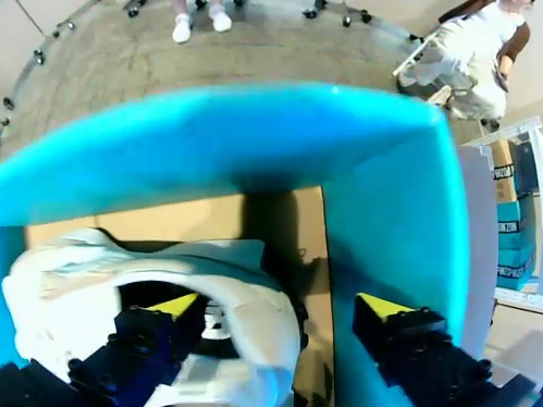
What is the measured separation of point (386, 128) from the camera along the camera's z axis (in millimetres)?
69

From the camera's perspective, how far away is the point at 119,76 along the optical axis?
952 millimetres

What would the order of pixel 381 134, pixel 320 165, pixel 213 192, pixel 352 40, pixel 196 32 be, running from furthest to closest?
pixel 352 40 > pixel 196 32 > pixel 213 192 > pixel 320 165 > pixel 381 134

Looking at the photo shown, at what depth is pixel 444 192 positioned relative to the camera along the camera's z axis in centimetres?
6.4

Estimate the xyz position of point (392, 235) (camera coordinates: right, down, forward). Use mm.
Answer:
(59, 15, 101)

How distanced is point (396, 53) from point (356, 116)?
69.42 inches

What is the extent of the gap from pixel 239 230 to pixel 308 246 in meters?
0.059

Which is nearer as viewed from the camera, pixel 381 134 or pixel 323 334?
pixel 381 134

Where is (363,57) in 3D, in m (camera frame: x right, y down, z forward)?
(0.566, -0.929, 1.141)

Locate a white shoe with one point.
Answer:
(263,338)

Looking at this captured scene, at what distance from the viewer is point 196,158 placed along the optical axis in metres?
0.085

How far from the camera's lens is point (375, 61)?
1.150m

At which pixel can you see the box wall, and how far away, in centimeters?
(396,218), 9.6 centimeters

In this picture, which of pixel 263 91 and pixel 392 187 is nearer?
pixel 263 91

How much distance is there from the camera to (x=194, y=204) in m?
0.182

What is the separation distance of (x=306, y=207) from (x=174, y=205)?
0.365ft

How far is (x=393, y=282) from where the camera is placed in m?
0.101

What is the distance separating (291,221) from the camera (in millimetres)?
190

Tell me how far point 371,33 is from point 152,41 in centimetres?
145.2
